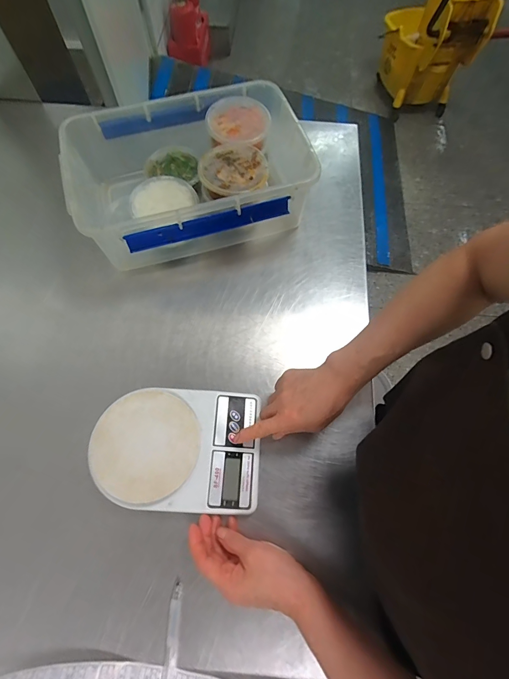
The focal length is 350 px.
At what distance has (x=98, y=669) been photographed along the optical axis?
0.364 meters

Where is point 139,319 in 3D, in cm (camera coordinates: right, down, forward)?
(-19.0, -3.3, 57.1)

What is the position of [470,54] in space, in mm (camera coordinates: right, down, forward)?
(876, -1157, 1402)

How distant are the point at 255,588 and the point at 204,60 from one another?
235.4 cm

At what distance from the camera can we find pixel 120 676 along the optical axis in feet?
1.197

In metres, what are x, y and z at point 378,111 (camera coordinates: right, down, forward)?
(0.622, -1.143, 1.727)

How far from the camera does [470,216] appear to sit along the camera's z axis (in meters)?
1.614

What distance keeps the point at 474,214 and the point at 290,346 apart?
5.138ft

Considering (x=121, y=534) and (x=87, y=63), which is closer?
(x=121, y=534)

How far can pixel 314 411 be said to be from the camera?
1.342 ft

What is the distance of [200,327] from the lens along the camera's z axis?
0.545m

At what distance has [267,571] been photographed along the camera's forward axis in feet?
1.162

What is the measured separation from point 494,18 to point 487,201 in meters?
0.679

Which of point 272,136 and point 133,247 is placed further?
point 272,136

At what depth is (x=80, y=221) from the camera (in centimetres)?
47.6

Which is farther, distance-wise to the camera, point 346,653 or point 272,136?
point 272,136

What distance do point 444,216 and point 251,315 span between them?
4.897ft

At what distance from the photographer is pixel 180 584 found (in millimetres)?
400

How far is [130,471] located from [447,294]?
0.415 m

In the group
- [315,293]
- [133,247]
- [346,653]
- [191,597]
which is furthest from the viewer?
[315,293]

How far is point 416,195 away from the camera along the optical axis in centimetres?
164.9

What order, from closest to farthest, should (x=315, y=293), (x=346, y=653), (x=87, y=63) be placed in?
(x=346, y=653), (x=315, y=293), (x=87, y=63)

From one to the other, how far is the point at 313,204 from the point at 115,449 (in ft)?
1.744
